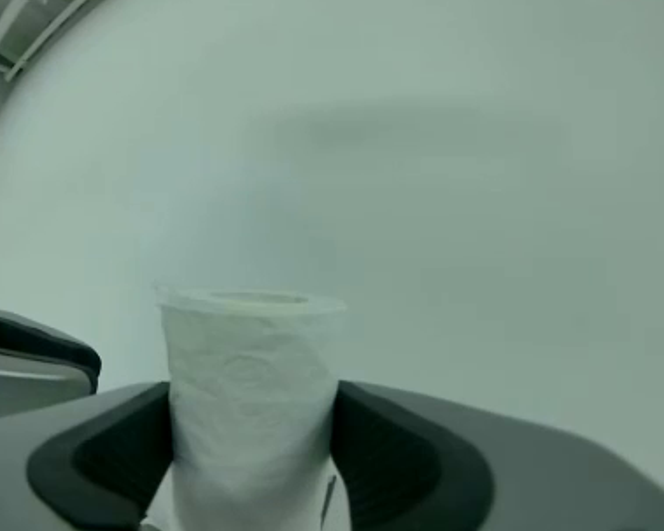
Comparing point (289, 135) with the roll located at (249, 398), the nearer to the camera is the roll located at (249, 398).
As far as I can tell, point (367, 249) is 22.7 cm from the camera.
The real-world distance between the roll located at (249, 398) and point (32, 337) is approximately 15.8 cm.
A string stretched from point (289, 135) to point (109, 116) would measure 38.6 cm.
The depth of point (489, 321) is 20.5 cm.
Going straight from point (489, 321) to point (232, 403) covers 20.6 cm.
The camera sees point (109, 116) at a depth of 32.7 cm.
Checking point (232, 403) against point (410, 253), the one with less depth is point (232, 403).
